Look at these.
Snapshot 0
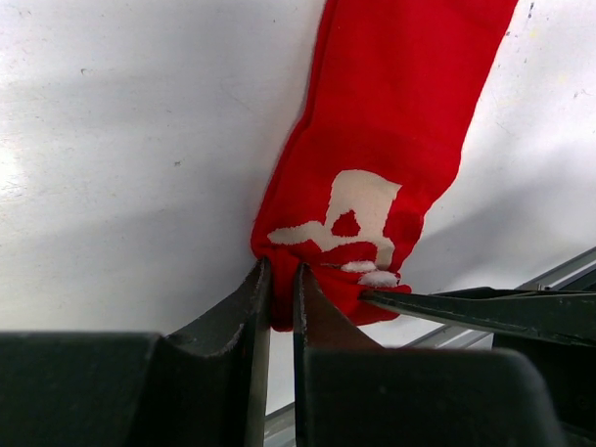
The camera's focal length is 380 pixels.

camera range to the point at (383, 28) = 13.5cm.
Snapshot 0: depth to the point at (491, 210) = 22.4cm.
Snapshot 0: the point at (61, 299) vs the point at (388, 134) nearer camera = The point at (61, 299).
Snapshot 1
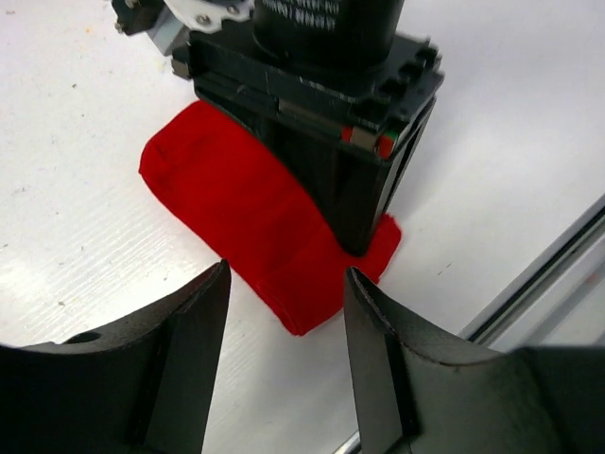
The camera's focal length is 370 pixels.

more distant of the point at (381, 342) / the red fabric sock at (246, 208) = The red fabric sock at (246, 208).
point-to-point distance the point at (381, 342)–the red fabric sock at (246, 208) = 15.4cm.
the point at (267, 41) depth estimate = 13.7cm.
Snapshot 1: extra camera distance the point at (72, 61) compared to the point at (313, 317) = 4.0cm.
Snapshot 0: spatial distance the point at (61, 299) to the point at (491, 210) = 21.8cm.
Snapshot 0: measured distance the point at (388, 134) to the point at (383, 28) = 3.8cm.
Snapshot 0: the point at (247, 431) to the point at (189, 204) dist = 8.0cm.
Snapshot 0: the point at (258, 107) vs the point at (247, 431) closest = The point at (247, 431).
